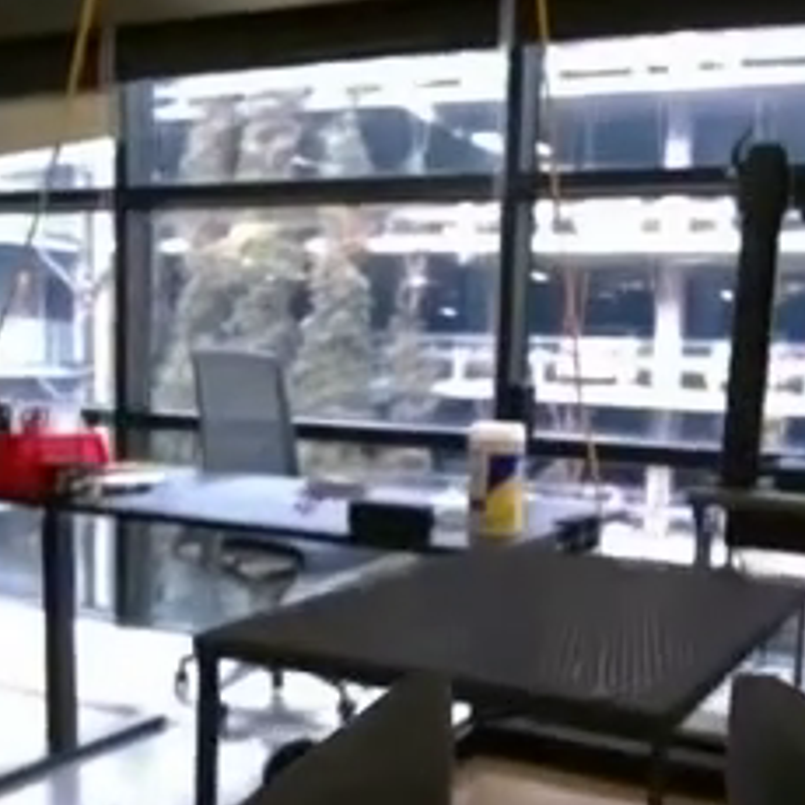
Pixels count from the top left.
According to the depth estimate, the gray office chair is 362.0 centimetres from the camera.
